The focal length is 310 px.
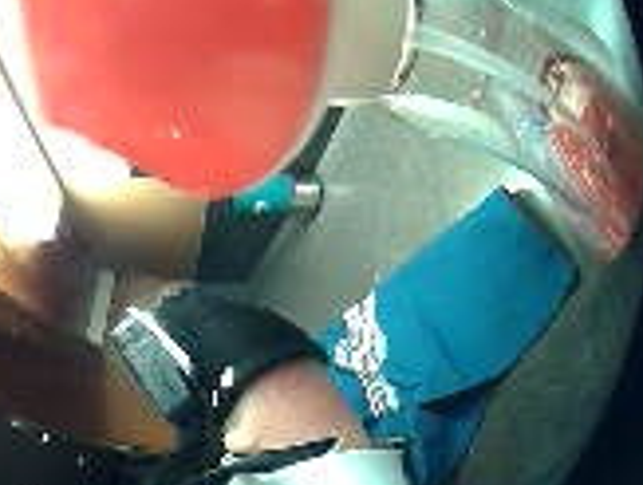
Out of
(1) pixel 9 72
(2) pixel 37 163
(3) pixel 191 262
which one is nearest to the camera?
(1) pixel 9 72

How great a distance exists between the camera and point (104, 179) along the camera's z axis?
52.5cm

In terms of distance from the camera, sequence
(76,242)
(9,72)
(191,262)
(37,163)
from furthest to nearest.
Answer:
(191,262), (76,242), (37,163), (9,72)

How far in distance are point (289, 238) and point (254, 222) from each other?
0.336 feet

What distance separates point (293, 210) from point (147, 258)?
57.9 cm

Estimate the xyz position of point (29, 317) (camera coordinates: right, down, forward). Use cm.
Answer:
(-48.6, 17.3, 37.9)

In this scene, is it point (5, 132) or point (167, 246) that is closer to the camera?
point (5, 132)

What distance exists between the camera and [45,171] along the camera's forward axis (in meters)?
0.42

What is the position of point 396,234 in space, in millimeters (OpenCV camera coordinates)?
(91, -7, 405)

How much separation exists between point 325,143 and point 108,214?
1.792 ft

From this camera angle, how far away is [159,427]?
88.9cm

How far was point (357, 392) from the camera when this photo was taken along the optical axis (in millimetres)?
366

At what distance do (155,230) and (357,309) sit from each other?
0.59 m

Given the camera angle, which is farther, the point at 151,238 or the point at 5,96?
the point at 151,238

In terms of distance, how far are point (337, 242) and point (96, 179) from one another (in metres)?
0.50

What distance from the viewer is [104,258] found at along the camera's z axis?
2.825 ft

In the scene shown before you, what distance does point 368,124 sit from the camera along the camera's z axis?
1.500ft

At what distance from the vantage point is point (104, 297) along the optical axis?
0.90 m

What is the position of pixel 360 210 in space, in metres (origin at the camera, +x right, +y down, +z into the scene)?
(0.058, -0.044, 0.486)

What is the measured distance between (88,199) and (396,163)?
2.106ft

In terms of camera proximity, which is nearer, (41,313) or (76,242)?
(41,313)

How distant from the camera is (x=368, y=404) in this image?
13.78 inches

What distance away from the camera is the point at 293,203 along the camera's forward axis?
1.949 ft
